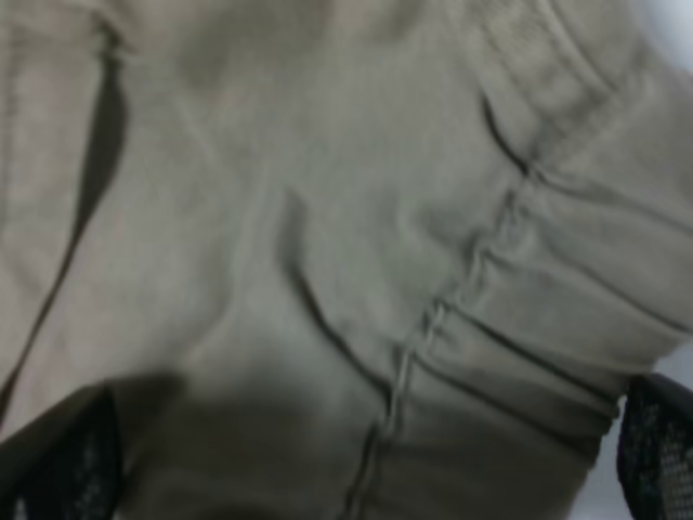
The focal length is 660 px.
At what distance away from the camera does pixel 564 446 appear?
5.02 inches

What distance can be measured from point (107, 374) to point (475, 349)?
7.0 cm

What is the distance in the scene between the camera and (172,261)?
124 mm

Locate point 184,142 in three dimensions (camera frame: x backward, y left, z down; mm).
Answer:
(-119, 30, -21)

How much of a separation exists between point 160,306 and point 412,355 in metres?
0.048

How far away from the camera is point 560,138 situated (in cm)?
11.3

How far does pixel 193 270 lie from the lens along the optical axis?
0.124 m

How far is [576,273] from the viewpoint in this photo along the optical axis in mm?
117

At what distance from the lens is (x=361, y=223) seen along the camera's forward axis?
11.9 centimetres

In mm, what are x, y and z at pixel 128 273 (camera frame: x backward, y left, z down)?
(-125, 42, 2)

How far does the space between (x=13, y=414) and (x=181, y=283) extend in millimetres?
45

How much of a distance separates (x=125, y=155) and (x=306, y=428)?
6.1cm

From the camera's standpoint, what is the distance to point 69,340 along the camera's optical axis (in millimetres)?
128

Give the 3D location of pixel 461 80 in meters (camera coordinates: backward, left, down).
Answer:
(-0.114, -0.019, -0.031)

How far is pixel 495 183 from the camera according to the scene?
11.5 cm

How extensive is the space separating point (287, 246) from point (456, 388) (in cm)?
4.1

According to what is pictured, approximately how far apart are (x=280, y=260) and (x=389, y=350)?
2.6 centimetres

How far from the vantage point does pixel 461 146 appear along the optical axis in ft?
0.374
